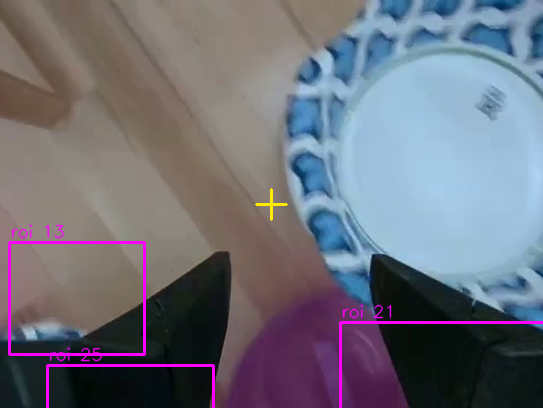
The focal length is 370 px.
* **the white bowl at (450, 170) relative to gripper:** 0.086 metres to the right, 0.005 metres up and 0.095 metres forward
